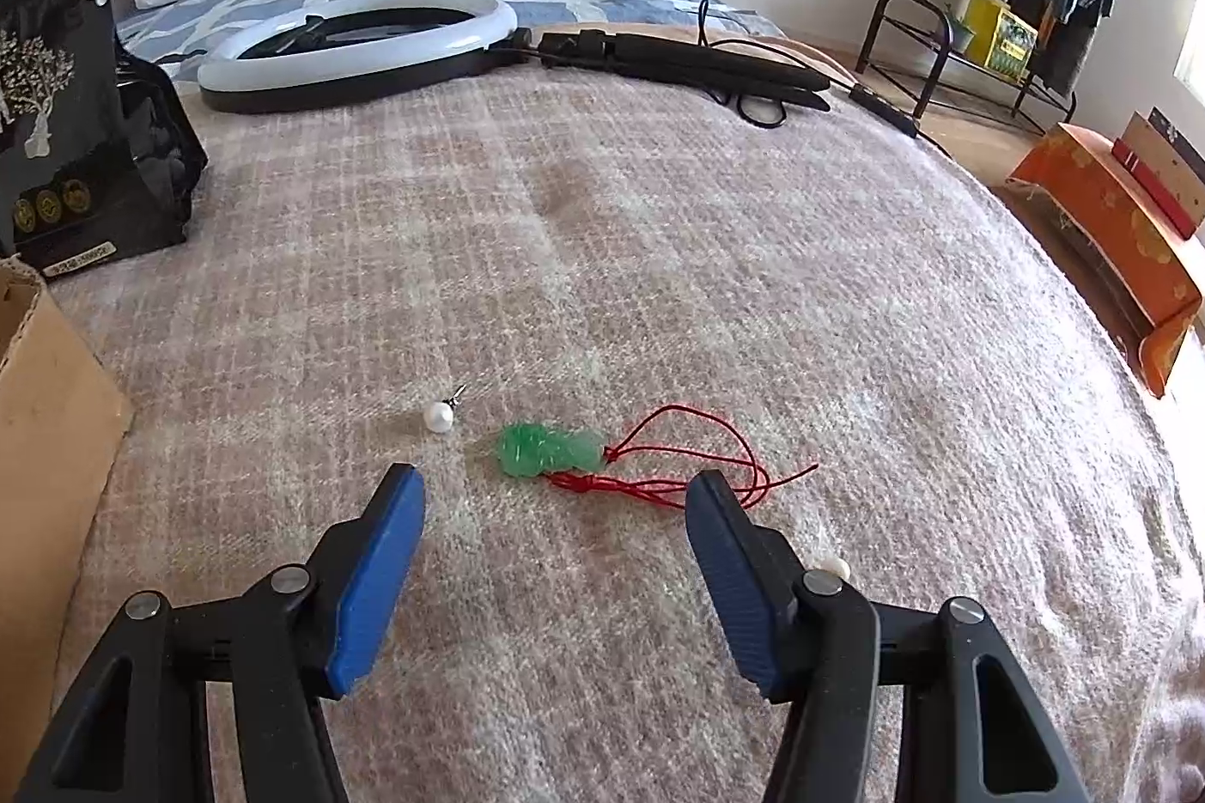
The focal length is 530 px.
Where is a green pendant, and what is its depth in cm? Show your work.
Position in the image: (548, 447)
Edge pixels: (495, 451), (603, 451)
Size in the image = 603 - 495 = 108 px
Actual size ≈ 3.1 cm
Depth = focal length · actual size / size in the image = 530 · 3.1 / 108 = 15.2 cm
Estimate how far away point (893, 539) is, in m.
0.13
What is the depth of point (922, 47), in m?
1.53
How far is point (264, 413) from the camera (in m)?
0.15
